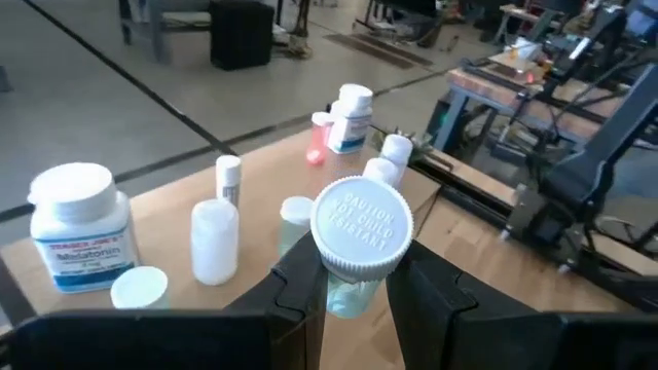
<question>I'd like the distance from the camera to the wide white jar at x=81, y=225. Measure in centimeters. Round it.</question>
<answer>20 cm.</answer>
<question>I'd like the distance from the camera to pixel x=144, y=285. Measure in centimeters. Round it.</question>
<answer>17 cm.</answer>
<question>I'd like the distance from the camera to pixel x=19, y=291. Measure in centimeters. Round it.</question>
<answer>22 cm.</answer>
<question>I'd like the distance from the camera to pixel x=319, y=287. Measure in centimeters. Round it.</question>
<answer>7 cm.</answer>
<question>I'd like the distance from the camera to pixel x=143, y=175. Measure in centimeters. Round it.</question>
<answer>181 cm.</answer>
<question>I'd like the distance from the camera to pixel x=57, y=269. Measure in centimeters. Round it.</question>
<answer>21 cm.</answer>
